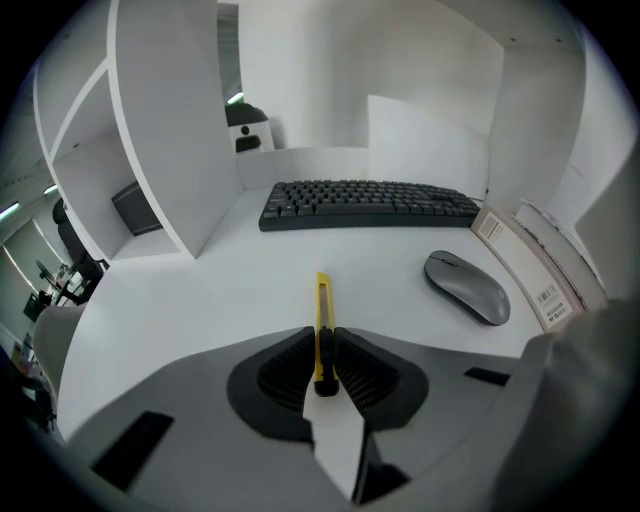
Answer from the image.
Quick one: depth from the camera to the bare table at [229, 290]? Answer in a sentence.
It's about 0.139 m away.
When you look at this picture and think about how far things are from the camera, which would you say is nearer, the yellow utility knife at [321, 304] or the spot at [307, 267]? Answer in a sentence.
The yellow utility knife at [321, 304] is closer.
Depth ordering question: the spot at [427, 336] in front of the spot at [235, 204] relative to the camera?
Yes.
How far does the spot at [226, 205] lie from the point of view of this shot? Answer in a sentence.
The camera is 0.250 m from the spot at [226, 205].
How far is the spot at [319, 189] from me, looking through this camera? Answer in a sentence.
Its depth is about 0.243 m.
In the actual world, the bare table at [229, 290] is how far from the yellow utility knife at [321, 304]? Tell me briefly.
approx 0.095 m
